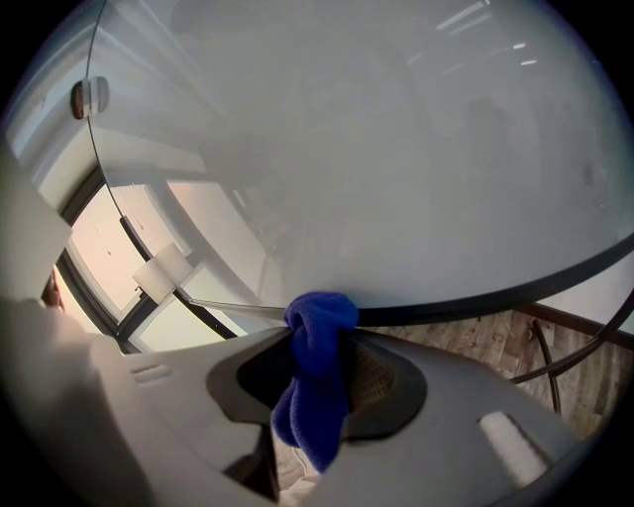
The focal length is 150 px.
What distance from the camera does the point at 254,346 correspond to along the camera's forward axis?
6.9 centimetres

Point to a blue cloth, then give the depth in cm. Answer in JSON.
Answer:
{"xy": [314, 367], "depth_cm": 8.5}

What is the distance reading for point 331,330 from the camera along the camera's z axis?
0.09m
